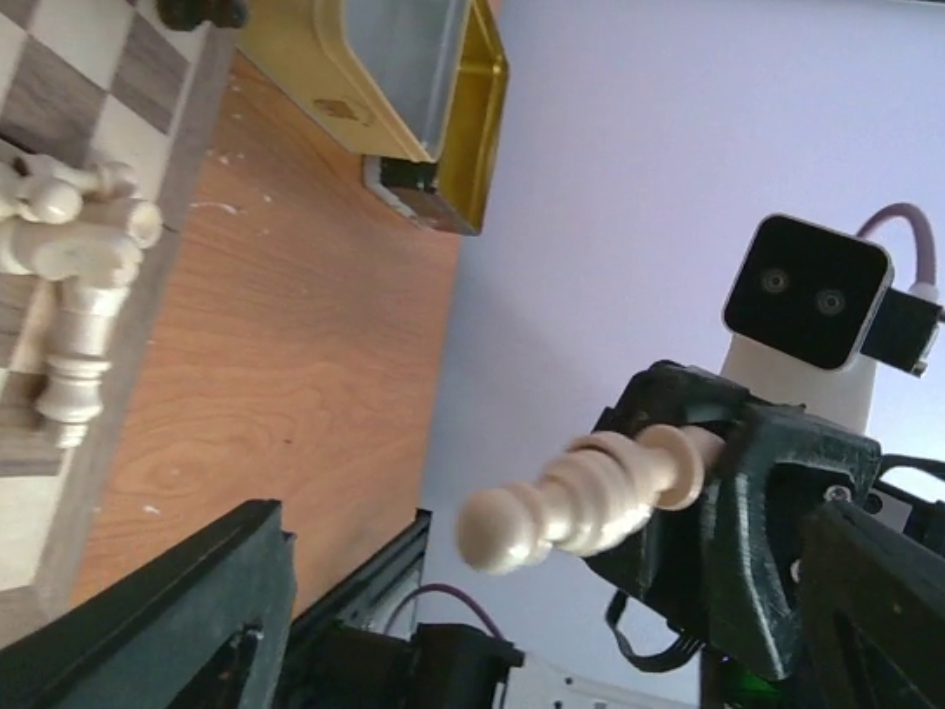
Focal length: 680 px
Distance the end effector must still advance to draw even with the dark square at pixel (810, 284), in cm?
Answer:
Around 12 cm to go.
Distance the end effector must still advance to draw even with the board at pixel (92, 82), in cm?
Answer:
Around 14 cm to go.
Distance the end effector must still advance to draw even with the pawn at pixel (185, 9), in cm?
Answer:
Around 17 cm to go.
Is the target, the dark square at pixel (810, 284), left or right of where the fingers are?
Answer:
That's right.
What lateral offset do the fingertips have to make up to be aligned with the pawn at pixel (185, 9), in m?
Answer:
Roughly 0.12 m left for the pawn at pixel (185, 9).
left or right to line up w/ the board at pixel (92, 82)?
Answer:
That's left.
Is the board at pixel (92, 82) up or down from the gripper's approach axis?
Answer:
In the gripper's frame, the vertical direction toward the board at pixel (92, 82) is up.
